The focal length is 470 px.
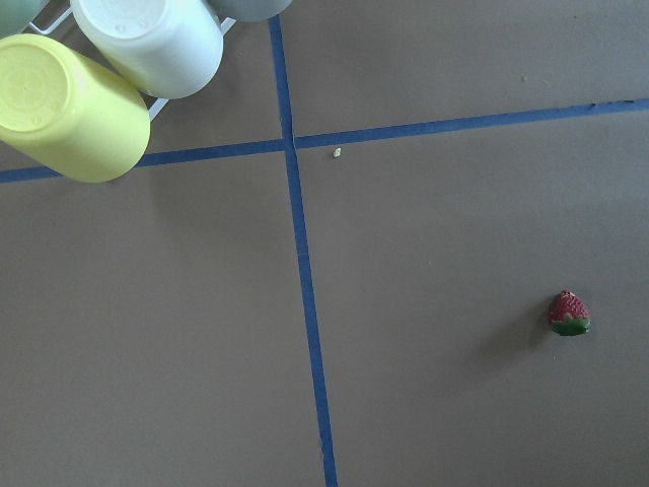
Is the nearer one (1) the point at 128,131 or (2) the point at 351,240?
(1) the point at 128,131

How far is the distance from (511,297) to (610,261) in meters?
0.093

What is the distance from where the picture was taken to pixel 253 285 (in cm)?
39.1

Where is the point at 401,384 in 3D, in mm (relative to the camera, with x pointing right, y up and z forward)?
(64, -116, 397)

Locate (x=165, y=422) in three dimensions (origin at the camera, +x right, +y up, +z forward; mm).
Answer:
(-131, -145, 388)

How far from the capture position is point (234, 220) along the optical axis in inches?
15.35

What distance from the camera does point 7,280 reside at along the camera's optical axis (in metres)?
0.381

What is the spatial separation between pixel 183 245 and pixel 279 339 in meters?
0.111

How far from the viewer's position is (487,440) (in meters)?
0.401

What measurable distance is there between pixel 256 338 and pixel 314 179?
0.463ft

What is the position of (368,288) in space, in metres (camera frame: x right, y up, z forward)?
(0.037, -0.035, 0.395)

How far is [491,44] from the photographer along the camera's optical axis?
39.9cm

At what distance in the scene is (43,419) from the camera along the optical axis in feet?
1.258

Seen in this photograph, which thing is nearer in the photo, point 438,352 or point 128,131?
point 128,131

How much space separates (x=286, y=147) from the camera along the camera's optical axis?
0.392 m

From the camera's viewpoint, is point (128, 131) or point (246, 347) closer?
point (128, 131)

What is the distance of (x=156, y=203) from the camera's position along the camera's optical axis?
1.269 ft

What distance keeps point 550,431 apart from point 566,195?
203 mm

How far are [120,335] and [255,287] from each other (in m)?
0.116

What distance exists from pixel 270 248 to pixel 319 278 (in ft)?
0.159

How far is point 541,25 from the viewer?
1.317 ft
